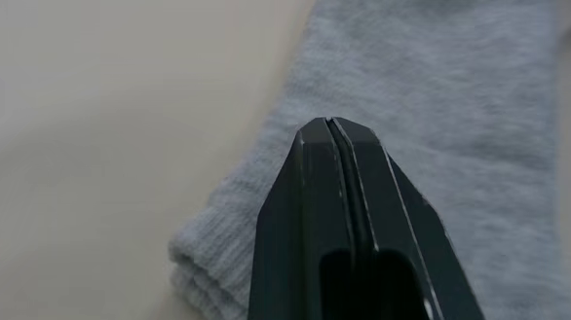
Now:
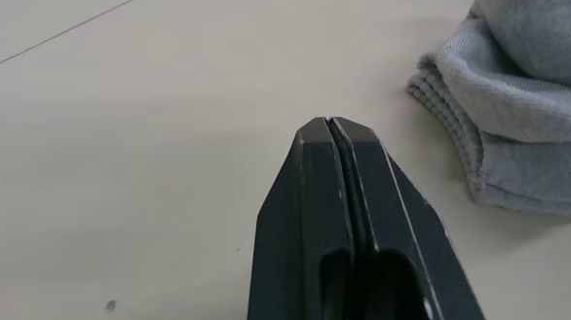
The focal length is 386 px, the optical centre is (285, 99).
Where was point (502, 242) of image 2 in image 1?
hidden
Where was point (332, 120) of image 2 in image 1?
on the gripper
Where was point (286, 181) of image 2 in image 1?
on the gripper
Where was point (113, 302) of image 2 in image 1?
out of view
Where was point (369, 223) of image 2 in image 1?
on the gripper
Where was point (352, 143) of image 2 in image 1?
on the gripper
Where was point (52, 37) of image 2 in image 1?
out of view
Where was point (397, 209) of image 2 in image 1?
on the gripper
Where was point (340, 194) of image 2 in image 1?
on the gripper
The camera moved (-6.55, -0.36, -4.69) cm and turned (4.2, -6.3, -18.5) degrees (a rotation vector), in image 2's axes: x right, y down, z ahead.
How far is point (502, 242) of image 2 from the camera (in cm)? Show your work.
In image 1: hidden, so can't triangulate
Depth ≈ 13.4 cm
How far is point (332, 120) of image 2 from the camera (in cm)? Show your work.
In image 1: it moves with the camera, so can't triangulate
Depth ≈ 9.1 cm
